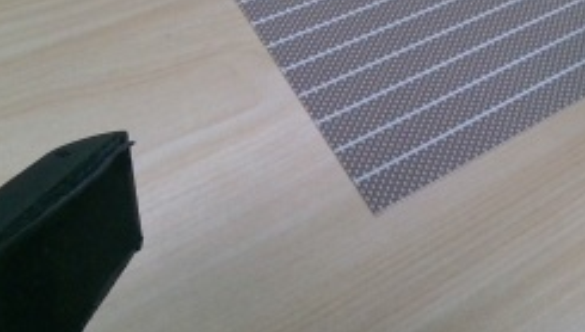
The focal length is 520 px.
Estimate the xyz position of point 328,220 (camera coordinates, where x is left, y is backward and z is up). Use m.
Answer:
(-0.012, -0.165, -0.017)

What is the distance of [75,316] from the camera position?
0.256 ft

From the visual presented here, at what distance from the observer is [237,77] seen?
0.191 m

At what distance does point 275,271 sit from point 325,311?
0.062 ft

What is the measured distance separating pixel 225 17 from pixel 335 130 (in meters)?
0.067

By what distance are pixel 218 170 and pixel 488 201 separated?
0.089 m

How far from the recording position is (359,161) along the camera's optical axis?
0.174 metres

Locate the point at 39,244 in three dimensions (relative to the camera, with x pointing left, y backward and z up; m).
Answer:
(0.032, -0.070, -0.010)

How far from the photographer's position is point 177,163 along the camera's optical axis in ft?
0.576

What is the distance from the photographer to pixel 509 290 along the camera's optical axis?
0.503 ft

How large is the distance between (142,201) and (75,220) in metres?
0.094

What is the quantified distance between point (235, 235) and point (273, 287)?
0.020 meters

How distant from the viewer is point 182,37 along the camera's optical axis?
0.200m

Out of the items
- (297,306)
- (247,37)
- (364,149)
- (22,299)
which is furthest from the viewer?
(247,37)

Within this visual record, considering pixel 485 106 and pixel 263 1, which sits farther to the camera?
pixel 263 1

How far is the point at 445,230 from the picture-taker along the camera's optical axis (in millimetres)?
162

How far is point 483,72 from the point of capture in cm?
19.0

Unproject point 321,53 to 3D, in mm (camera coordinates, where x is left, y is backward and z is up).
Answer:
(-11, -195, 43)

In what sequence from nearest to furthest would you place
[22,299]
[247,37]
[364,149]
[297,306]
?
[22,299], [297,306], [364,149], [247,37]

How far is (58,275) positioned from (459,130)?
14.1 centimetres

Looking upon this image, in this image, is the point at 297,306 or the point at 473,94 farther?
the point at 473,94

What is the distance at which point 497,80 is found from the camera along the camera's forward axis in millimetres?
188

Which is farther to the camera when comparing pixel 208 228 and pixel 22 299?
pixel 208 228
